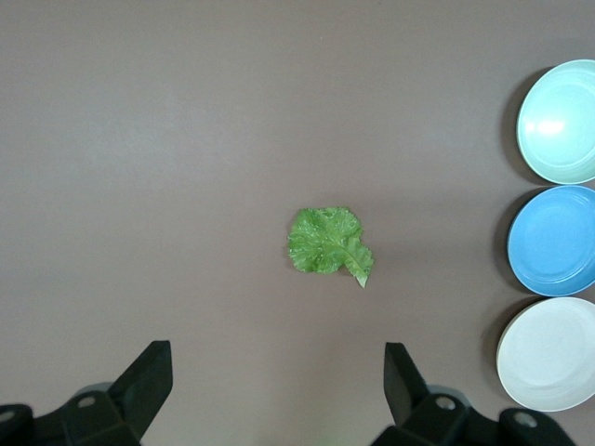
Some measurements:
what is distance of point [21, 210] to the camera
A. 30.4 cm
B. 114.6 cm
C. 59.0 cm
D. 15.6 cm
C.

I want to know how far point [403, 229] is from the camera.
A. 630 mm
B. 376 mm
A.

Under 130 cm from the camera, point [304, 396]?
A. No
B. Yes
B.

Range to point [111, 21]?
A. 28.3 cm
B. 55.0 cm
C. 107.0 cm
B.

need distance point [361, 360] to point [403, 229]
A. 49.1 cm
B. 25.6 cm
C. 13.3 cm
B.

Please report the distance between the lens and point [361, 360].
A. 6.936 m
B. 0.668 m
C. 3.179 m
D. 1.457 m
B.

